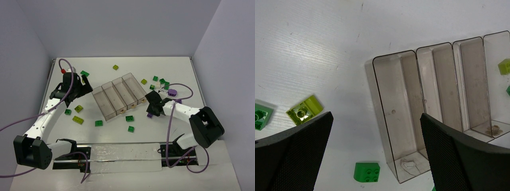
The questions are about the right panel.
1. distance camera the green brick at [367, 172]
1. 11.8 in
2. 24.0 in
1.
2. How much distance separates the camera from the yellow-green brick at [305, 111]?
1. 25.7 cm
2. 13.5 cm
1.
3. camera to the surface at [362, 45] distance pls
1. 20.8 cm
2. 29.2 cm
2.
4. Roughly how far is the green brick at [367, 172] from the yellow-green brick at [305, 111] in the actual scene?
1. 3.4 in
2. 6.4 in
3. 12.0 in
2.
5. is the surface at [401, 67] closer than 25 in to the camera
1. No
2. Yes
2.
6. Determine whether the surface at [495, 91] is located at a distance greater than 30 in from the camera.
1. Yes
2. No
2.
